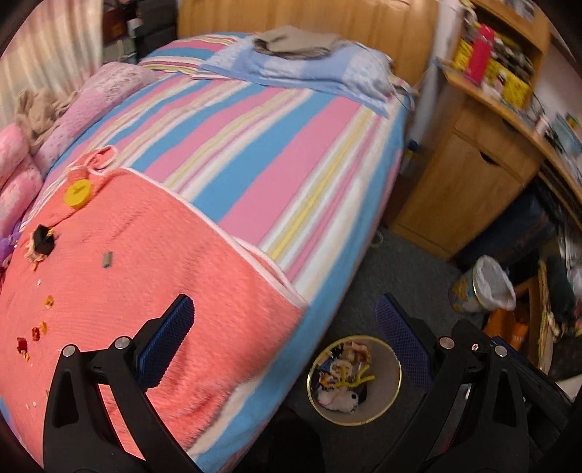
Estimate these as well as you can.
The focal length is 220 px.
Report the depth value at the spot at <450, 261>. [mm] around 863 mm
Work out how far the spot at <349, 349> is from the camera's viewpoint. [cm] around 55.5 cm
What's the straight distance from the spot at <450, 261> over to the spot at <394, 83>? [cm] around 81.5 cm
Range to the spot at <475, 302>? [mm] around 590 mm
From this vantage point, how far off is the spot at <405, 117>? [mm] around 565 mm
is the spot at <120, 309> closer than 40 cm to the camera yes
